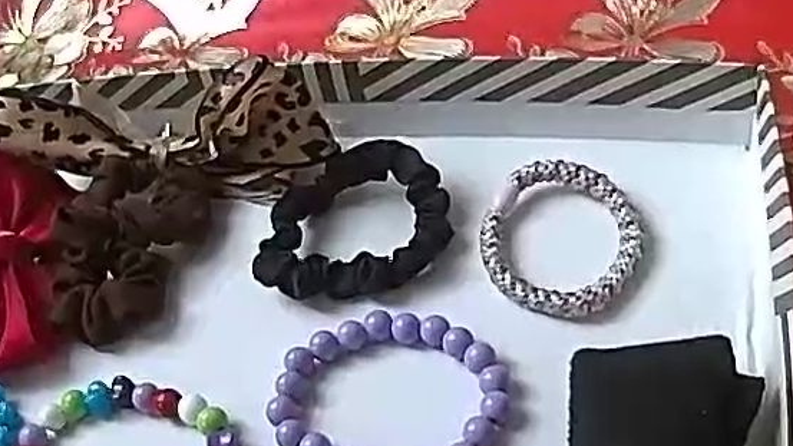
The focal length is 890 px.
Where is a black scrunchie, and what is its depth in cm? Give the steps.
Pixel: (303, 274)
Edges: (281, 290), (435, 167)
Size in pixels = sqrt((435 - 281)**2 + (290 - 167)**2) = 197 px
Physical size ~ 6.7 cm
Depth = focal length * physical size / size in pixels = 890 * 6.7 / 197 = 30.3 cm
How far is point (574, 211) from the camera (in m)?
0.296
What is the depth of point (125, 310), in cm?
29.1
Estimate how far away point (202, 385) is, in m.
0.280
